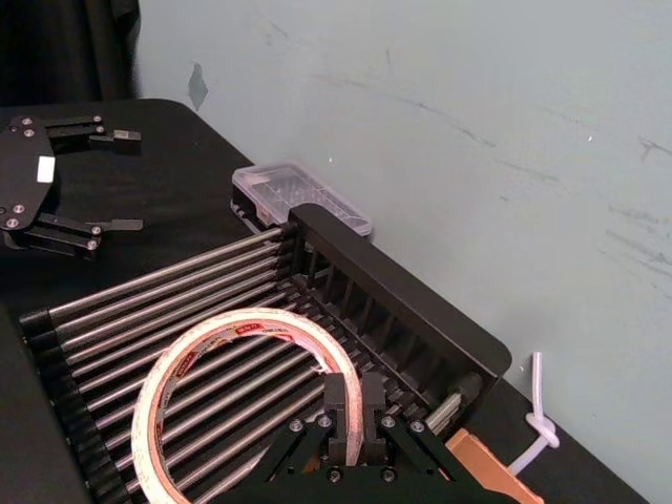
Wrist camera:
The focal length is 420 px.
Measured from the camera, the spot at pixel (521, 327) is 355mm away.
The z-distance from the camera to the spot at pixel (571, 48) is 270mm.
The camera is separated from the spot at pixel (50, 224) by 248mm.
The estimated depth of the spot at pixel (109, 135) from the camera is 297mm.
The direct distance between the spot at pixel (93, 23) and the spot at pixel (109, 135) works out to 666mm.
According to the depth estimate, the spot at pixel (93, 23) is 775mm from the camera.
